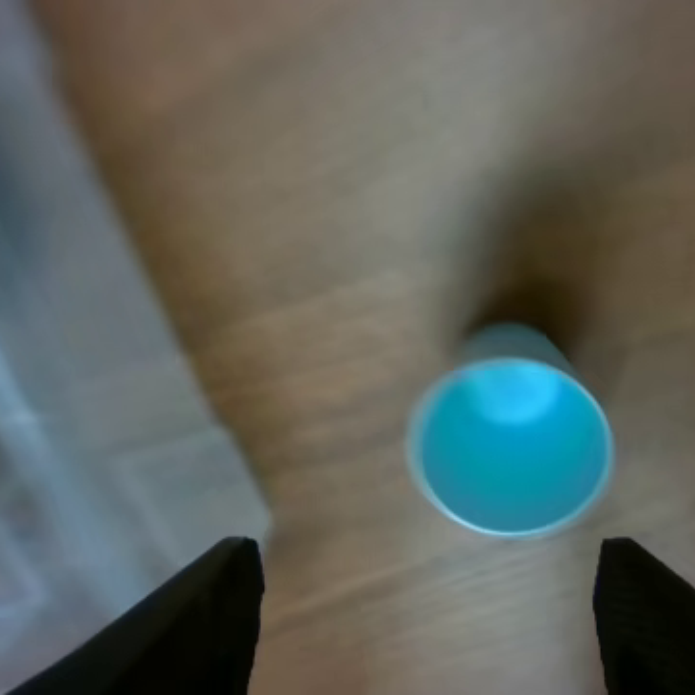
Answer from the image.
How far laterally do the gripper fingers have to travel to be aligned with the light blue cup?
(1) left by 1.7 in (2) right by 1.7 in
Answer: (2) right by 1.7 in
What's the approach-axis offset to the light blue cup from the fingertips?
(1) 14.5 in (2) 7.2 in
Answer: (2) 7.2 in
